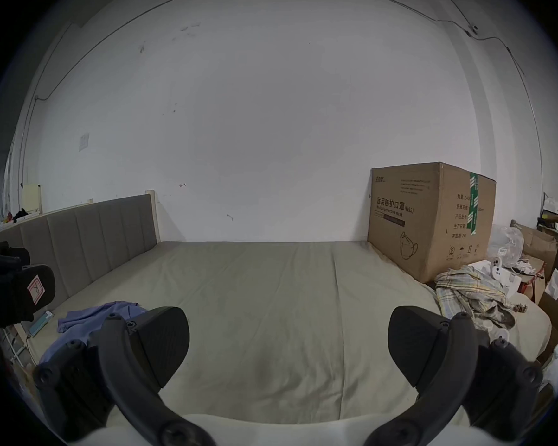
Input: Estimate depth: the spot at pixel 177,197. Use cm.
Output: That's 110cm.
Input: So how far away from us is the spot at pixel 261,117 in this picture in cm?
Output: About 99cm from the camera.
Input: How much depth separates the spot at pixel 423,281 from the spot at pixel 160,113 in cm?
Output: Looks like 41cm.
